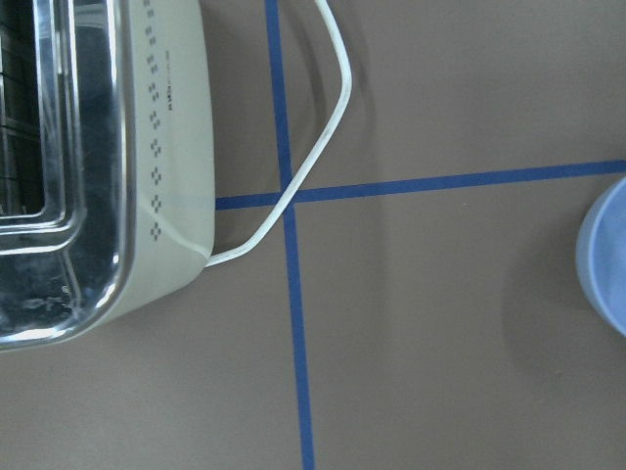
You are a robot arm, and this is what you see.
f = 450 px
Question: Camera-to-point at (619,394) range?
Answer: 14.4 inches

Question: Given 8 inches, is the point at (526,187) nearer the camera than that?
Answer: no

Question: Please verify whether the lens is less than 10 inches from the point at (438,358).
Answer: no

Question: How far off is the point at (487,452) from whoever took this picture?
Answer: 14.5 inches

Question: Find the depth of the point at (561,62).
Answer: 14.1 inches

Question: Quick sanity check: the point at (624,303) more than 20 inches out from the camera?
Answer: no

